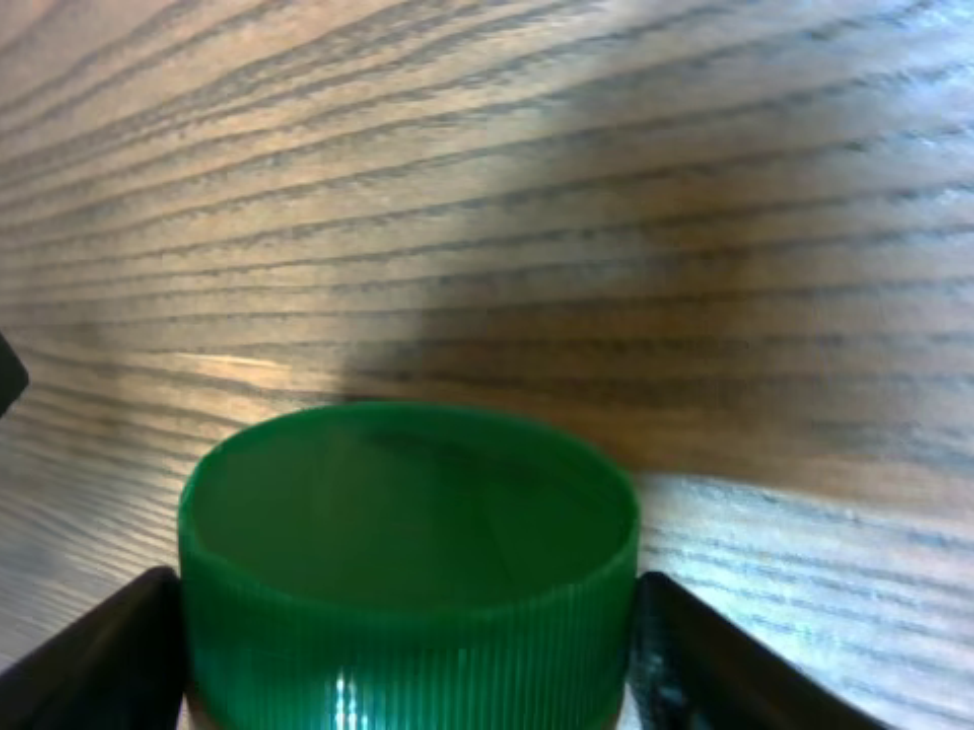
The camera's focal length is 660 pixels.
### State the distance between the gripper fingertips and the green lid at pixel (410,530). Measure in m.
~0.017 m

